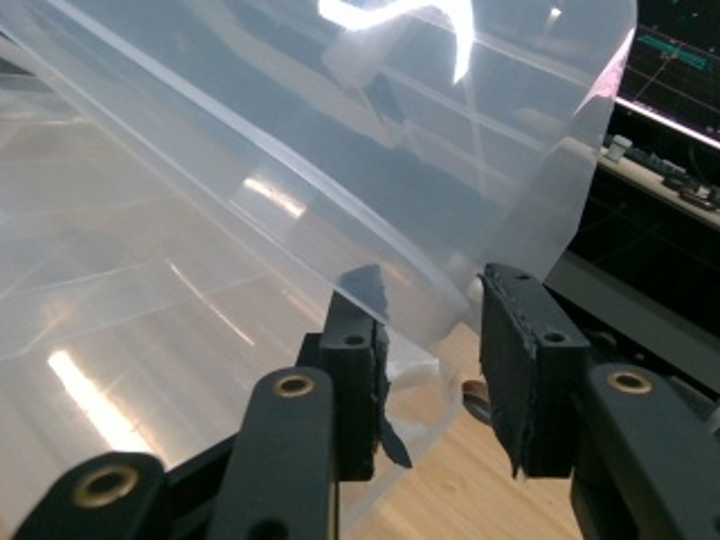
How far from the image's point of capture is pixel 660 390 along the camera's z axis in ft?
0.214

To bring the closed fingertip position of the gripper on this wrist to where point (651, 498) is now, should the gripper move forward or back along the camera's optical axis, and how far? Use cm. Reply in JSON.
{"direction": "back", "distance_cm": 6.3}

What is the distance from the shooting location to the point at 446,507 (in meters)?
0.292

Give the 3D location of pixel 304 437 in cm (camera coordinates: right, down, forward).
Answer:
(-0.7, 2.1, 6.1)

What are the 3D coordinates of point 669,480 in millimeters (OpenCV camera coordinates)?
(33, 22, 49)

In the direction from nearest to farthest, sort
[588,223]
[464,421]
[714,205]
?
[464,421]
[714,205]
[588,223]

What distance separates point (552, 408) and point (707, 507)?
3.0cm

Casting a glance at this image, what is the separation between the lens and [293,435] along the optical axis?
61 mm

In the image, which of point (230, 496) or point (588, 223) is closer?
point (230, 496)

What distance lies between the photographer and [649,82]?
52.25 inches

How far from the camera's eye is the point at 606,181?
38.60 inches

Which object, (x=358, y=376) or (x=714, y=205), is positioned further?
(x=714, y=205)

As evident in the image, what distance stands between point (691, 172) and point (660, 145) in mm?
118

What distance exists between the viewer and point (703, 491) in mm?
47

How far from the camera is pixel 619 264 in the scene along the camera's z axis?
1727 mm

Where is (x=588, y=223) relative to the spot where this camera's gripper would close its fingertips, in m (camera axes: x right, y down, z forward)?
(0.818, -0.175, 1.618)

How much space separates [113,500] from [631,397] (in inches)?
2.54

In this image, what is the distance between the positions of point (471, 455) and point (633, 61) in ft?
4.656

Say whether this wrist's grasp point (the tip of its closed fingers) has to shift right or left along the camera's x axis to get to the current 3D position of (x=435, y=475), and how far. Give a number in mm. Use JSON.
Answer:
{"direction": "right", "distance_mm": 32}

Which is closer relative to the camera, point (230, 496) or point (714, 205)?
point (230, 496)

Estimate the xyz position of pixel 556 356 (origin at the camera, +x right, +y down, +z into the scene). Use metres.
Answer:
(0.030, 0.013, 0.074)

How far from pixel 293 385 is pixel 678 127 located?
1.592 meters

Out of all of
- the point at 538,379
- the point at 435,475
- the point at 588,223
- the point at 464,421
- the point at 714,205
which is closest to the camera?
the point at 538,379

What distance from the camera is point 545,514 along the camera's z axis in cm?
31.2

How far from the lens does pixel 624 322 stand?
60.14 inches

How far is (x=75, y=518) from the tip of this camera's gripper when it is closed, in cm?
7.7

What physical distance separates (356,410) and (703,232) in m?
1.054
